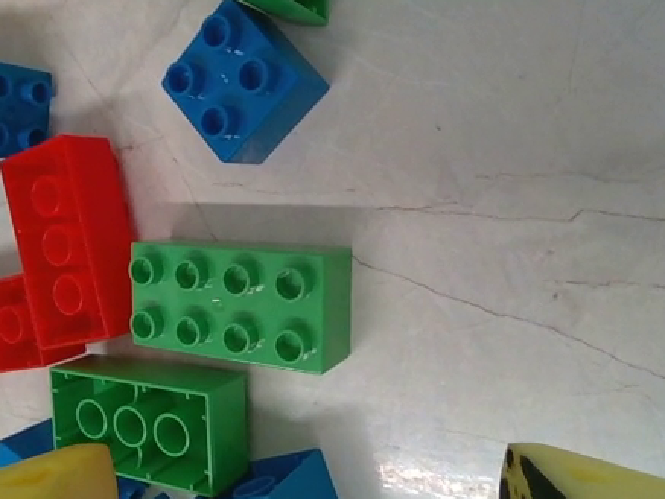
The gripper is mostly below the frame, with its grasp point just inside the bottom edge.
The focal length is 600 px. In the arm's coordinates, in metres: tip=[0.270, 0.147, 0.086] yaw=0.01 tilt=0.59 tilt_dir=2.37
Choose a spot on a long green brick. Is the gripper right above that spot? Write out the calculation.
Long green brick: at (241, 305)
Where the gripper would land: (426, 364)
Error right in the picture ≈ -0.047 m
Error up in the picture ≈ 0.016 m
Picture right, in the arm's axes = (cos(yaw), sin(yaw)) = (cos(0.01), sin(0.01)) = (1.000, 0.010)
Picture up, in the arm's axes = (-sin(yaw), cos(yaw)) = (-0.010, 1.000)
Move = error right × picture right + error up × picture up = -0.047 × (1.000, 0.010) + 0.016 × (-0.010, 1.000) = (-0.047, 0.016) m
Target = tip + move = (0.270, 0.147) + (-0.047, 0.016) = (0.223, 0.163) m
Distance to move = √((-0.047)² + 0.016²) = 0.050 m
Lined up (within 0.02 m)? 0.050 ≥ 0.02, so no
